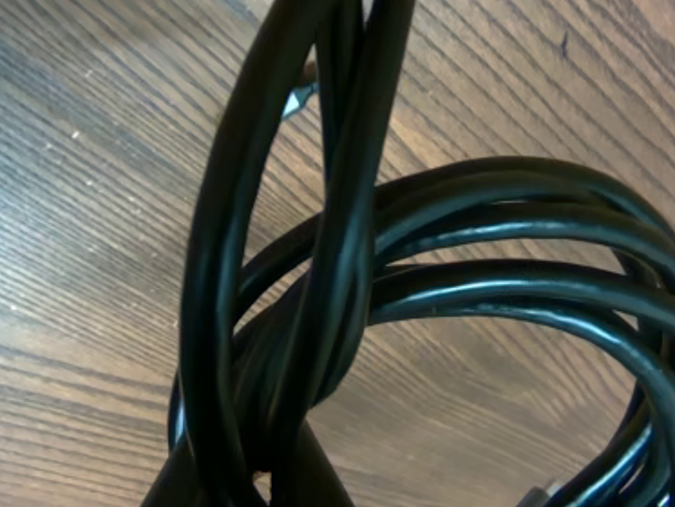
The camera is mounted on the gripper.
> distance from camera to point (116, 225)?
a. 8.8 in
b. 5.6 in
a
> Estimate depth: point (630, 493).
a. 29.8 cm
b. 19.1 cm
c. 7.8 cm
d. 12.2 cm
d
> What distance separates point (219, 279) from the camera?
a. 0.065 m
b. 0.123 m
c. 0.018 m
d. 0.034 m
a
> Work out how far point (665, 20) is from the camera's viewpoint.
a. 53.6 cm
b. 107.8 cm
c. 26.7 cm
c
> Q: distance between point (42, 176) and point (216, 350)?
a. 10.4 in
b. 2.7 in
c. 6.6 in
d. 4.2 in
c
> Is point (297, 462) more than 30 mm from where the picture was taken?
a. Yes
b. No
a
